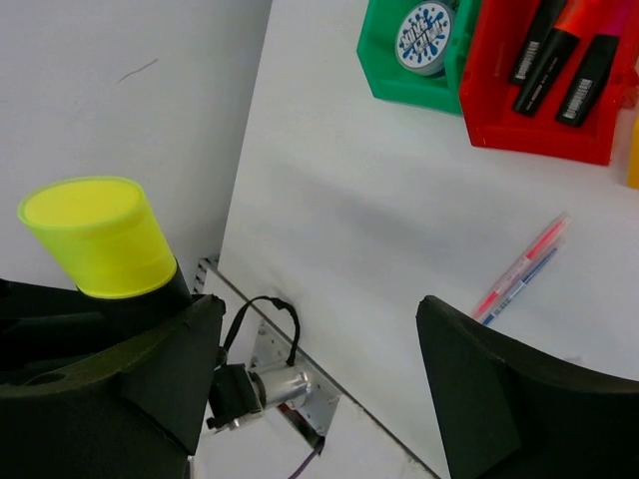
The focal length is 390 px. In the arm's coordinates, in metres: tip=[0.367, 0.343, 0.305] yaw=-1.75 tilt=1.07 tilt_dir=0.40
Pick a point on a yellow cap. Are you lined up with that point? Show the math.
Yellow cap: at (94, 222)
Spot straight below the gripper: (556, 259)
Gap right in the image ≈ 0.011 m, ignoring height (the point only appears left of the landing spot because of the viewpoint)
Gap up in the image ≈ 0.028 m
Image right, in the arm's axes = (cos(yaw), sin(yaw)) = (cos(-1.75), sin(-1.75)) = (-0.178, -0.984)
Image up, in the arm's axes = (-sin(yaw), cos(yaw)) = (0.984, -0.178)
Move = gap right × image right + gap up × image up = 0.011 × (-0.178, -0.984) + 0.028 × (0.984, -0.178) = (0.026, -0.016) m
Goal = tip + move = (0.367, 0.343) + (0.026, -0.016) = (0.393, 0.327) m
Length of the move = √(0.026² + (-0.016)²) = 0.031 m
Lined up (within 0.02 m)? 0.031 ≥ 0.02, so no
